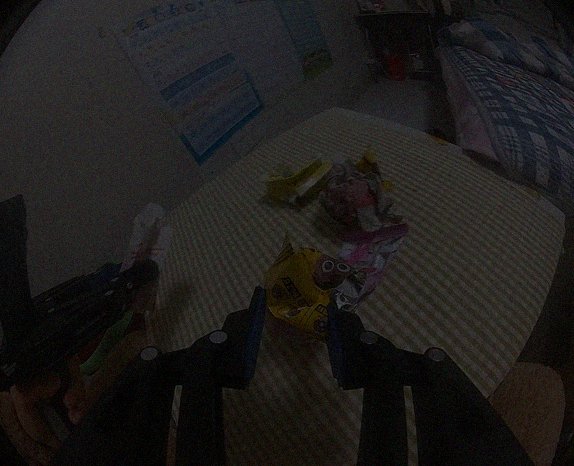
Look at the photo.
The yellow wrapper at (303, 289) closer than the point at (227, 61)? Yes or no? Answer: yes
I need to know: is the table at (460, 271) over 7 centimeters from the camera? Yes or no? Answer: yes
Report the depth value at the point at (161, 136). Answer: 56.4 centimeters
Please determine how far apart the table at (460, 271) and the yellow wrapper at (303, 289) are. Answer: 17.1 centimeters
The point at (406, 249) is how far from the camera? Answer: 21.5 centimeters
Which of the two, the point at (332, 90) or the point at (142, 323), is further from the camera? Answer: the point at (332, 90)
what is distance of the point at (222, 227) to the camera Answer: 34.4 centimeters
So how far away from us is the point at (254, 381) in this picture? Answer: 18.4 centimeters
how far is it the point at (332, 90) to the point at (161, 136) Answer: 114.4 centimeters
